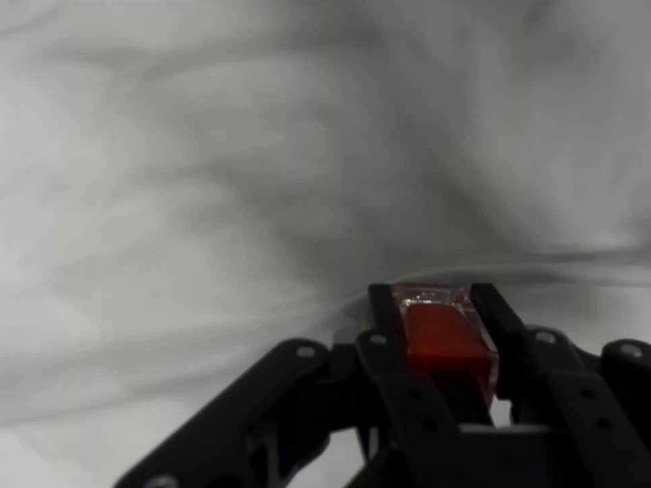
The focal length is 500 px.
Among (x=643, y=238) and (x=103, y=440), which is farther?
(x=103, y=440)

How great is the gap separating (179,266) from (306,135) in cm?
6.7

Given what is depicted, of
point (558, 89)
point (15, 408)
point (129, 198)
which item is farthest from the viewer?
point (15, 408)

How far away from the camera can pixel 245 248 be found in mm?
180

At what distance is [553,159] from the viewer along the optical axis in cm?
16.3

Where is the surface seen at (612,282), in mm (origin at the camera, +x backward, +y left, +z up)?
(-173, -102, -14)

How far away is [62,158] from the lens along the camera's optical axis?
17.4 cm

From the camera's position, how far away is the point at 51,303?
19.1 centimetres

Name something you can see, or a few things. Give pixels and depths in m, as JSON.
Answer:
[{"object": "red nail polish bottle", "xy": [447, 335], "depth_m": 0.140}]

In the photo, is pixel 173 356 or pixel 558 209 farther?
pixel 173 356

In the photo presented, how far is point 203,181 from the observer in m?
0.173

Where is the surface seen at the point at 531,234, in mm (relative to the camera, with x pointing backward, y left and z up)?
(-171, -72, 3)

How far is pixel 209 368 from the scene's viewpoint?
19.5cm

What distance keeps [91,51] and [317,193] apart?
0.085m

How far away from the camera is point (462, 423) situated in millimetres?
116

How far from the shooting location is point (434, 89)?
0.159m

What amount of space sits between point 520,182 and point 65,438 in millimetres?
206

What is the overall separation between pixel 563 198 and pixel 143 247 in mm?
148
